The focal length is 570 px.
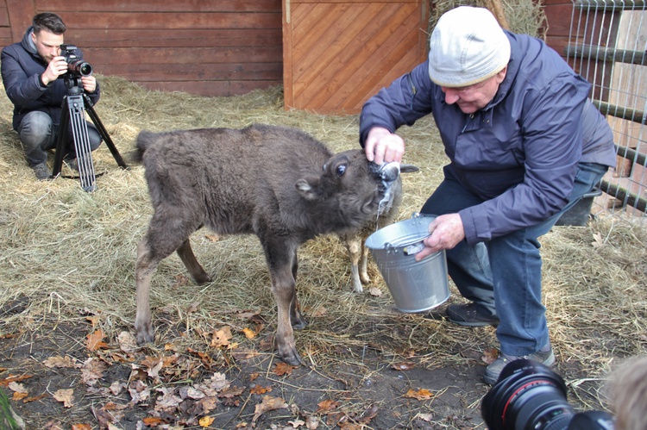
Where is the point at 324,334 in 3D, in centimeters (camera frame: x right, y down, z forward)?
(1, 86, 411)

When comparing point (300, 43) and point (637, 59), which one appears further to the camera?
point (300, 43)

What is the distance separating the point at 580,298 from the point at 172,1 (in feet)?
27.1

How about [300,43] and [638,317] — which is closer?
[638,317]

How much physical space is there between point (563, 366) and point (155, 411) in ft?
8.42

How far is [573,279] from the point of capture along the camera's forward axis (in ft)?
15.7

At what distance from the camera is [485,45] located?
9.51ft

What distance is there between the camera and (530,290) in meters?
3.33

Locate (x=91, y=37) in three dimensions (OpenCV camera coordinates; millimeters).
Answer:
(-3923, -3010, 9711)

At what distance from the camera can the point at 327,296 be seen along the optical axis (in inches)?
183

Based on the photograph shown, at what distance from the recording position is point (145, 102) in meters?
9.38

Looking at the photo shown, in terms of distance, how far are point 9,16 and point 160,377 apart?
829cm

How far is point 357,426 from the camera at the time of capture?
3156 mm

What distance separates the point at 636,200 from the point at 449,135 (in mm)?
3400

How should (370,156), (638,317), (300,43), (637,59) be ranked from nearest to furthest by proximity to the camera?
(370,156) < (638,317) < (637,59) < (300,43)

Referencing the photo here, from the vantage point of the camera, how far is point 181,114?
9.20 metres

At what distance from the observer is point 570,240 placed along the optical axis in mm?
5457

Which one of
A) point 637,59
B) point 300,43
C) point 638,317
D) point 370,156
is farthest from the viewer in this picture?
point 300,43

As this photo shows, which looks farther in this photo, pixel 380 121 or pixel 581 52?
pixel 581 52

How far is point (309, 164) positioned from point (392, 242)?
0.92m

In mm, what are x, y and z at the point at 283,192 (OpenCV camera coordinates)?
(-273, -153, 3908)

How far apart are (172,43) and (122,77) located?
105 cm

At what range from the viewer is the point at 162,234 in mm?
3971
